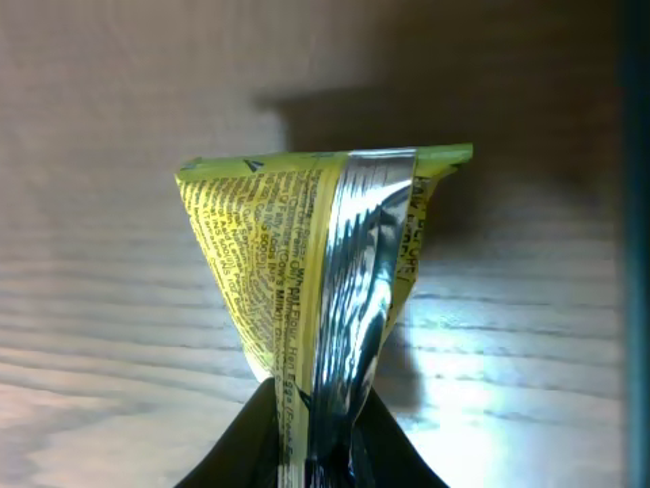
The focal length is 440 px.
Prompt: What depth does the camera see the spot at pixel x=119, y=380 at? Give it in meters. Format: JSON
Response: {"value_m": 0.150}

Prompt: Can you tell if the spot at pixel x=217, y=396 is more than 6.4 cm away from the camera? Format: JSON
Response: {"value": true}

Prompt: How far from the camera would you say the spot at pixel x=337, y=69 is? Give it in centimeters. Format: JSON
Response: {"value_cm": 10.7}

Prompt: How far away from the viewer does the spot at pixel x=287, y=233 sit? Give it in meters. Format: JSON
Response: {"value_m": 0.075}

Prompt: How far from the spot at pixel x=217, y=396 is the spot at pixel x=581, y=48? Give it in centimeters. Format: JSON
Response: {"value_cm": 13.9}

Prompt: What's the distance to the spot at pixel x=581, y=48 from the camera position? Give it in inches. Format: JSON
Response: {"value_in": 3.8}

